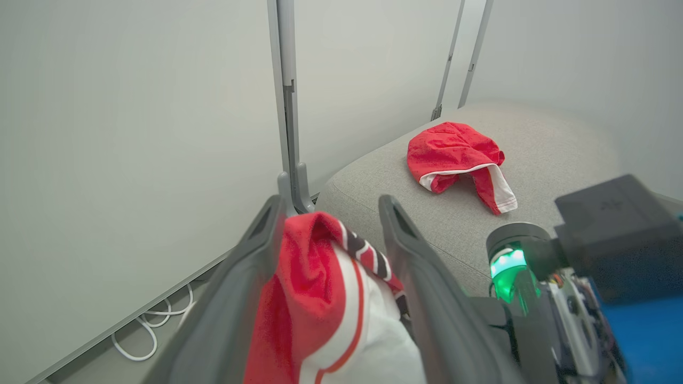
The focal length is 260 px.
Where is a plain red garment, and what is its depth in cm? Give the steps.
Location: (453, 155)
Edges: (409, 144), (504, 177)
Apparent span = sqrt((504 - 409)^2 + (177 - 144)^2) = 101 px
True span ≈ 20.3 cm
Distance = focal length * true span / apparent span = 260 * 20.3 / 101 = 52.3 cm
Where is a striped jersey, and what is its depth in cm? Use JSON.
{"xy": [309, 288], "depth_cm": 10.1}
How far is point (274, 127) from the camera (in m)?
0.71
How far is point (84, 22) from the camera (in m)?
0.35
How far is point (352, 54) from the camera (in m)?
0.83
